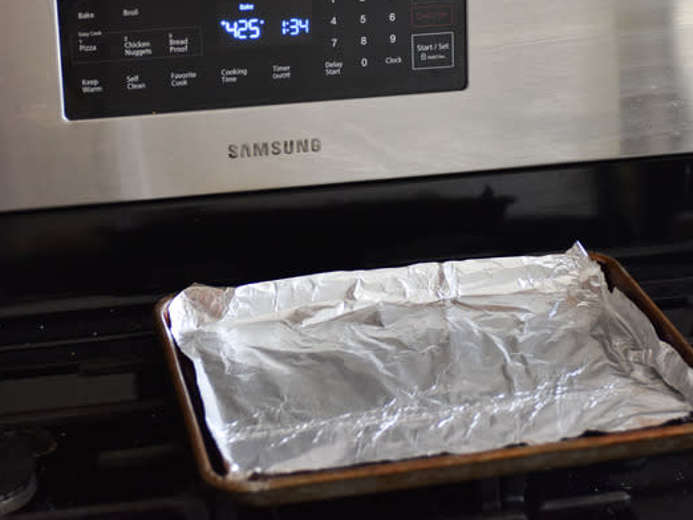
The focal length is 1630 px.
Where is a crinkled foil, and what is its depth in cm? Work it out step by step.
Location: (424, 364)
Endpoints: (197, 368), (679, 356)
Span in the image = sqrt((679 - 197)^2 + (368 - 356)^2) = 482 px
Real span: about 34.4 cm
Distance = focal length * real span / span in the image = 1630 * 34.4 / 482 = 116.3 cm
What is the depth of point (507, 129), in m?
1.208
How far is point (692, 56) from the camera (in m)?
1.217
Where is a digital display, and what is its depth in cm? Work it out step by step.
Location: (260, 41)
Endpoints: (61, 57), (463, 29)
Span in the image = sqrt((463 - 61)^2 + (57 - 29)^2) = 403 px
Real span: about 28.8 cm
Distance = focal length * real span / span in the image = 1630 * 28.8 / 403 = 116.5 cm
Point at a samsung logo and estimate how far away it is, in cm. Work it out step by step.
Location: (274, 147)
Endpoints: (226, 151), (321, 145)
Span in the image = sqrt((321 - 226)^2 + (151 - 145)^2) = 95 px
Real span: about 7.0 cm
Distance = focal length * real span / span in the image = 1630 * 7.0 / 95 = 120.1 cm
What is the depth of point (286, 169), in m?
1.190
